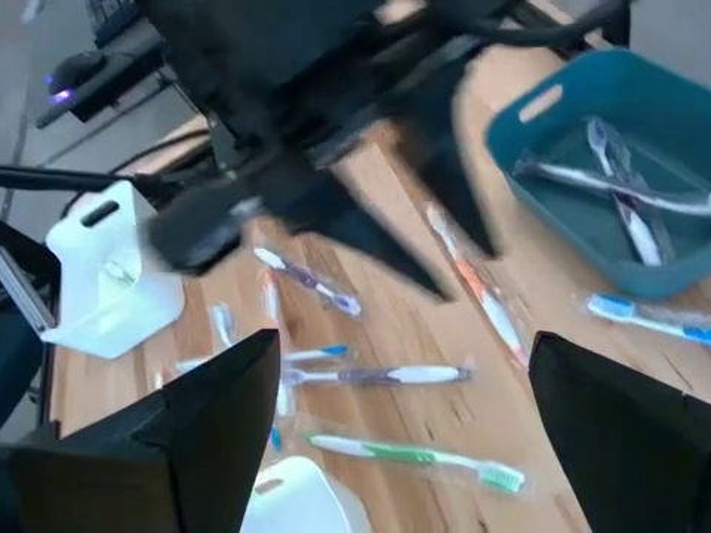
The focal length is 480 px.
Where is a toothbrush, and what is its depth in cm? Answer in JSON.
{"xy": [498, 475], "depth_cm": 34.7}
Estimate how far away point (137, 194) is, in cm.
61.0
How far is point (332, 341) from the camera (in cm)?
46.7
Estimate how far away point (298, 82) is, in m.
0.175
